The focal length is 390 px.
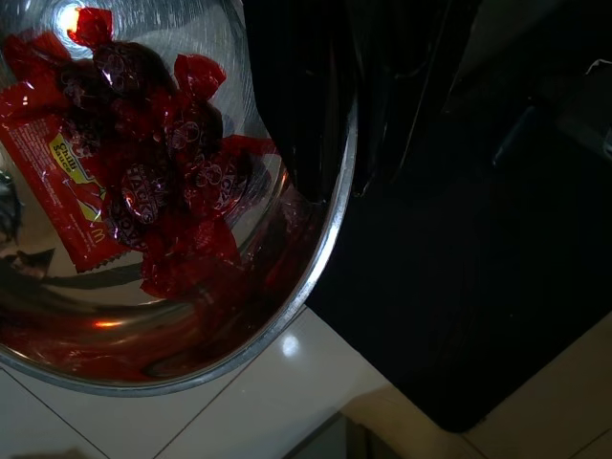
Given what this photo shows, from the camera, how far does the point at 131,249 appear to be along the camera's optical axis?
0.518ft

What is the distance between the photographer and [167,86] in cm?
13.9

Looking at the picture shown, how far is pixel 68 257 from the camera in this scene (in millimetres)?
166

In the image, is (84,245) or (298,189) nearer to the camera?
(298,189)

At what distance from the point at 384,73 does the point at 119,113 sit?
12.7 cm

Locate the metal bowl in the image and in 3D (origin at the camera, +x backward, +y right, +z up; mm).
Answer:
(313, 277), at (-99, 2, -13)

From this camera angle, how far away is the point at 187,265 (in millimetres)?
152

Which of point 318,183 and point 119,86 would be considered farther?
point 119,86

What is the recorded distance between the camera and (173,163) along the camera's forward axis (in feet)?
0.513

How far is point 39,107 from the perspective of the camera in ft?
0.502

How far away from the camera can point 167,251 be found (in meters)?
0.151

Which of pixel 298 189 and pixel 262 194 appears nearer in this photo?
pixel 298 189

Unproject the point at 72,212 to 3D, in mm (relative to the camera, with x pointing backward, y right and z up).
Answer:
(-163, -99, 5)

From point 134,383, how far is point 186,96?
10.2 cm

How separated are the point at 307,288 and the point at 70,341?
4.18 inches

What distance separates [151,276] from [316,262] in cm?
8.8

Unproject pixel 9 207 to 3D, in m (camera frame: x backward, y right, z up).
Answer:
(-0.158, -0.122, 0.007)

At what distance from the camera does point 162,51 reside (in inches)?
5.39
